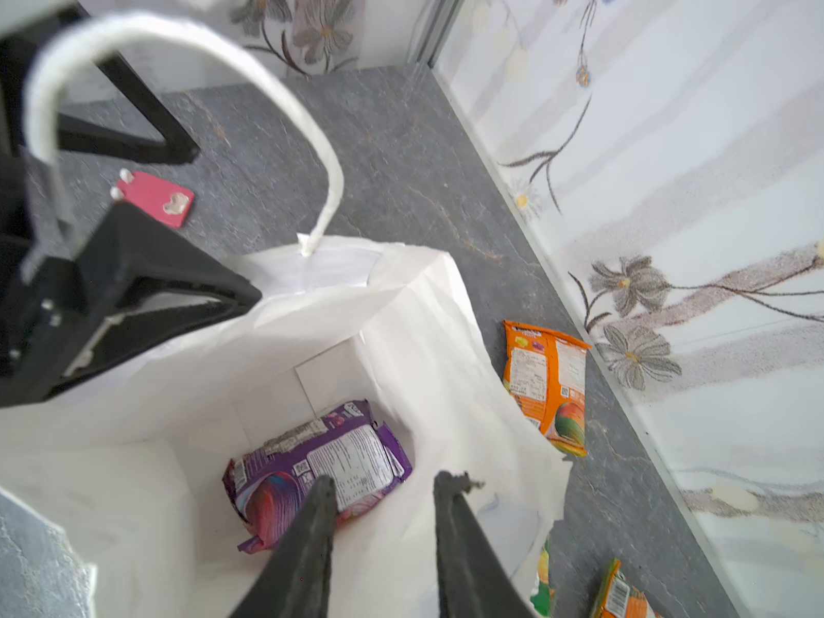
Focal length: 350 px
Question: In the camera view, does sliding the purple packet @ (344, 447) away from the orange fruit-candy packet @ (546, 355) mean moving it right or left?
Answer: left

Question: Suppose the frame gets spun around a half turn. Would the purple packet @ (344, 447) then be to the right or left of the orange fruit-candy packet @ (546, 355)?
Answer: right

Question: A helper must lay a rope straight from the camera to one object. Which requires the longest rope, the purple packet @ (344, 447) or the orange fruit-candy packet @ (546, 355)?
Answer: the orange fruit-candy packet

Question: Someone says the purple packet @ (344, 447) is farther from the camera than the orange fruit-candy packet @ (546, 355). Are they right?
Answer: no

